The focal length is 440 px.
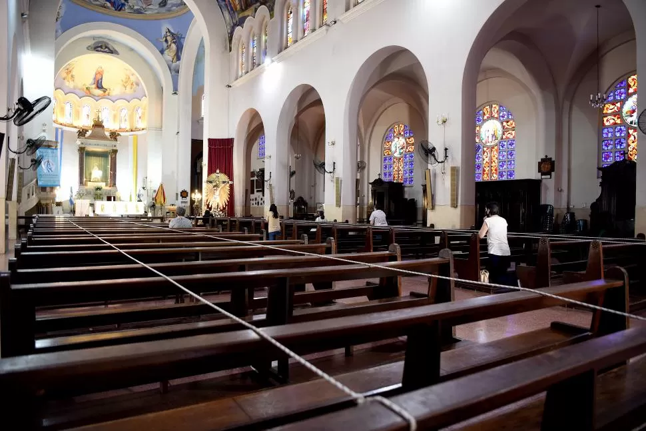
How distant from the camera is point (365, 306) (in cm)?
272

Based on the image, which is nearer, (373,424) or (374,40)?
(373,424)

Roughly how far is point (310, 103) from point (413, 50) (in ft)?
24.4

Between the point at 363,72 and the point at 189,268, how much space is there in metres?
10.7

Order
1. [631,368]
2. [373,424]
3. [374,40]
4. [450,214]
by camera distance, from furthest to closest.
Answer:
[374,40] > [450,214] > [631,368] > [373,424]

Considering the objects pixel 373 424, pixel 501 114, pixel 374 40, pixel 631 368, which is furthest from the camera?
pixel 501 114

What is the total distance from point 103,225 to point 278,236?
3.71 m

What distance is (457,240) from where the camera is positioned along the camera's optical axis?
8086 millimetres

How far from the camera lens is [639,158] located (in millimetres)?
7262

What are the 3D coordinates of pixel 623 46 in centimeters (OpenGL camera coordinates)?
(819, 461, -1187)

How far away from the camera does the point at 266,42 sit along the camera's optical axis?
1692 centimetres

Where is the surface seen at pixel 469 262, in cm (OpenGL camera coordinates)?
(191, -61, -567)

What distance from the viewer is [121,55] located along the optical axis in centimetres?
2538

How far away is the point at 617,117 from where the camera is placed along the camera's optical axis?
40.8 ft

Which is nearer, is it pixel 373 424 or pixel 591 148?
pixel 373 424

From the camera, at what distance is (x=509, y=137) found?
14.9 meters

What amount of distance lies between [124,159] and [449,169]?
25047 mm

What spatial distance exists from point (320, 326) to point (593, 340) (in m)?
0.82

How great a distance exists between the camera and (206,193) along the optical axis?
745 inches

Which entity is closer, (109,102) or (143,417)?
(143,417)

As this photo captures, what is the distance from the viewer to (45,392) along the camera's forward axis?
61.9 inches

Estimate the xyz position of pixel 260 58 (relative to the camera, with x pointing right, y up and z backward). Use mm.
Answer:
(-2474, 6246, -17312)

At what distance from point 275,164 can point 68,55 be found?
16435mm
